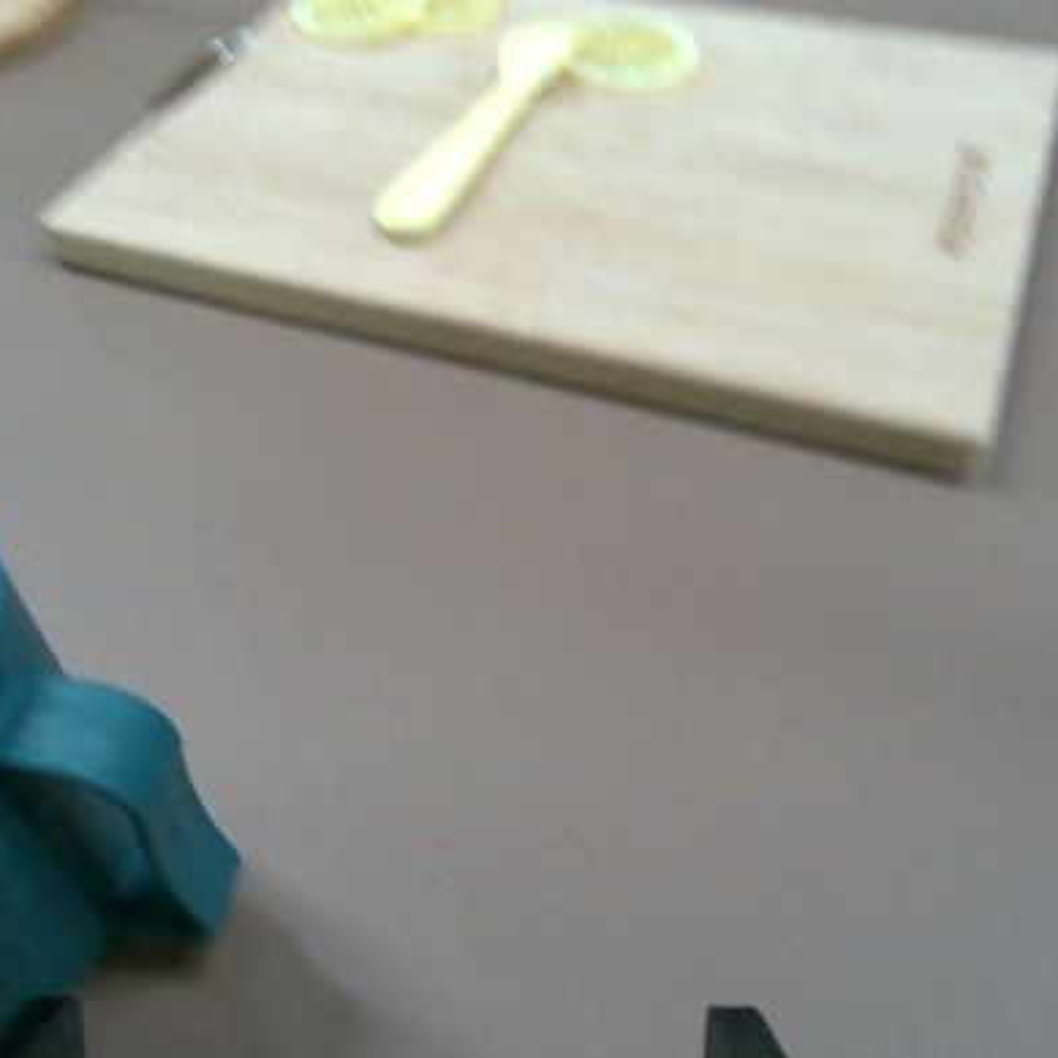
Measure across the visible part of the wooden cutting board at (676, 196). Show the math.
True span ≈ 32.9 cm
Edge pixels: (179, 98), (1027, 266)
Span in the image = sqrt((1027 - 179)^2 + (266 - 98)^2) = 864 px
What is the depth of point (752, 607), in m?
0.283
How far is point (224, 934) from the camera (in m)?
0.235
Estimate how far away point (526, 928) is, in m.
0.233
